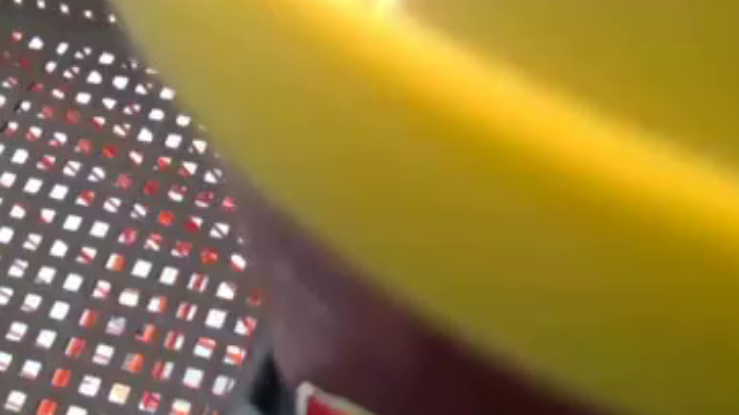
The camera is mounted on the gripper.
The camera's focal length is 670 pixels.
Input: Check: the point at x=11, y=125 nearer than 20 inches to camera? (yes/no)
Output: Yes.
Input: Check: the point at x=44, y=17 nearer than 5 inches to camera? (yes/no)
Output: No.
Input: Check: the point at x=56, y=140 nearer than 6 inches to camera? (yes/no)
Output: No.
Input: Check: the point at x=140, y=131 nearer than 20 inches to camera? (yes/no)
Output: Yes.
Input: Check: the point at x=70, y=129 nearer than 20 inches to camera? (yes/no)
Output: Yes.
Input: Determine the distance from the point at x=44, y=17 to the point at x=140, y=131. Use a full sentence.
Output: The 3D distance between the point at x=44, y=17 and the point at x=140, y=131 comes to 6.7 centimetres.
